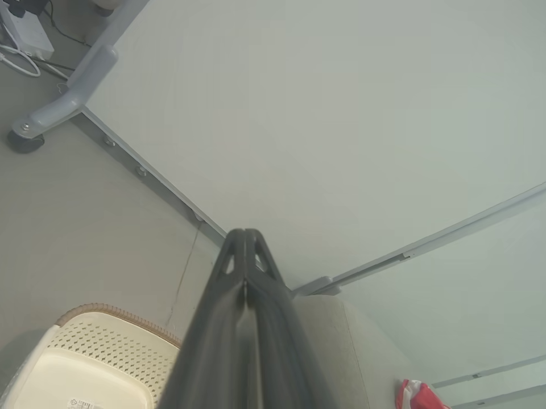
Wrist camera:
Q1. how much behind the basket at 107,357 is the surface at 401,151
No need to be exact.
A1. 28 centimeters

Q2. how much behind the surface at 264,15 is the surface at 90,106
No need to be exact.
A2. 10 centimeters

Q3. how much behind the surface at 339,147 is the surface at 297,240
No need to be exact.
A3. 20 centimeters

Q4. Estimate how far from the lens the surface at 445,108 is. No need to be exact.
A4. 64 centimeters

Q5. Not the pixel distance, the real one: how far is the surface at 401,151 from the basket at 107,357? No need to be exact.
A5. 74 centimeters

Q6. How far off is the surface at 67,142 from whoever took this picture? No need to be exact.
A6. 60 centimeters

